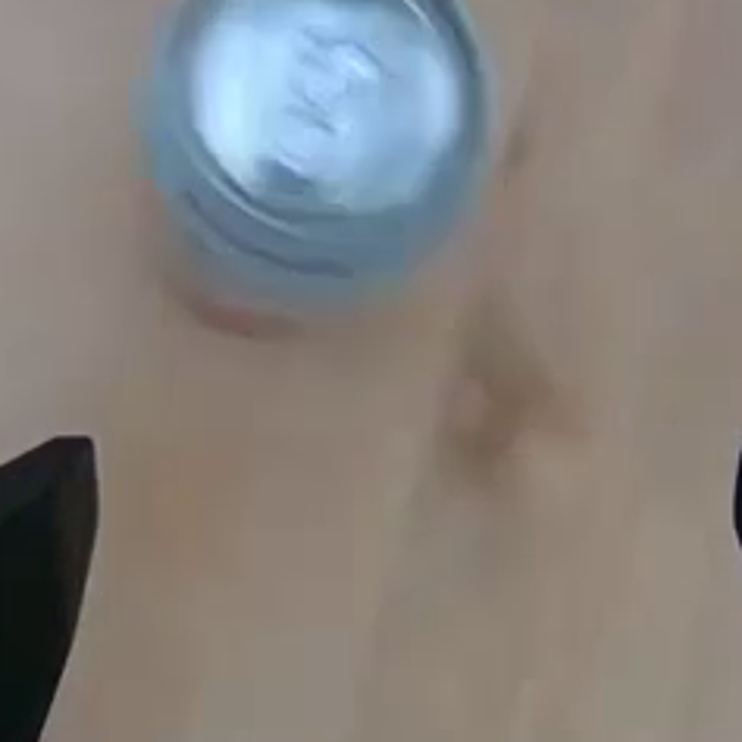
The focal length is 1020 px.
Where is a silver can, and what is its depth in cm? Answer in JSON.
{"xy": [314, 92], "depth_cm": 17.1}
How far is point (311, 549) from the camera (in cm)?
28.5
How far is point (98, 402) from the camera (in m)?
0.278
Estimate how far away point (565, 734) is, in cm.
29.3
